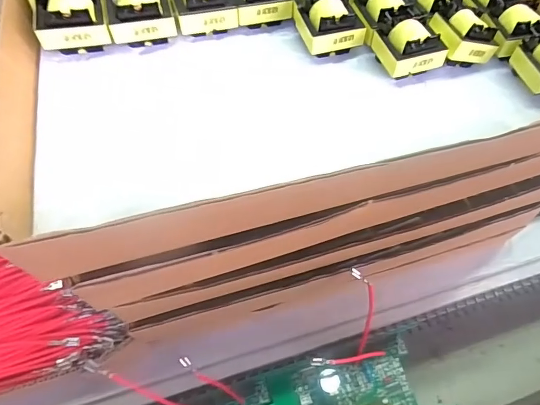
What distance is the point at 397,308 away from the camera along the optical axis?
32.0cm

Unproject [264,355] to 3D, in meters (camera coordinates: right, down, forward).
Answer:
(-0.003, 0.116, 0.310)

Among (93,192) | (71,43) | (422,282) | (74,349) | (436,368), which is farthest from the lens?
(436,368)

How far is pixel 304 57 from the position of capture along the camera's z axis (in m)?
0.245

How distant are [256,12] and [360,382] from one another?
26.9cm

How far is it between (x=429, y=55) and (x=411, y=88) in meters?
0.020

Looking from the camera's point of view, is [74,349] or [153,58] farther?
[74,349]

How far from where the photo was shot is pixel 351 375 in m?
0.304

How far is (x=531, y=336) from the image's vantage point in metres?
0.405

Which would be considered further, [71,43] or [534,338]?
[534,338]

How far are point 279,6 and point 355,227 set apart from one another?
0.143 metres

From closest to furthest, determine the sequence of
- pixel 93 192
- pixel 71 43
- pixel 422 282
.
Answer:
1. pixel 93 192
2. pixel 71 43
3. pixel 422 282

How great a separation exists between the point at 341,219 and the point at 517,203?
0.484ft

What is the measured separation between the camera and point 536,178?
25.5 cm

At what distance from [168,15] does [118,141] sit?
3.09 inches

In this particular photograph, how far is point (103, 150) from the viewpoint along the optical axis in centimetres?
21.7

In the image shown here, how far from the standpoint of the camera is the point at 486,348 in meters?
0.402

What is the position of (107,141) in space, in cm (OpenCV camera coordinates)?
(-8.4, -3.2, 22.0)

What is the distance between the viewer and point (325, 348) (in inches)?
12.41

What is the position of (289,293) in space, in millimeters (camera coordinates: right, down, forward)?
(16, 69, 306)

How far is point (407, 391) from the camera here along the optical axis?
295mm

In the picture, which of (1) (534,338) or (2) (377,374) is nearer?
(2) (377,374)

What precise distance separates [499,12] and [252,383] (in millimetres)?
305
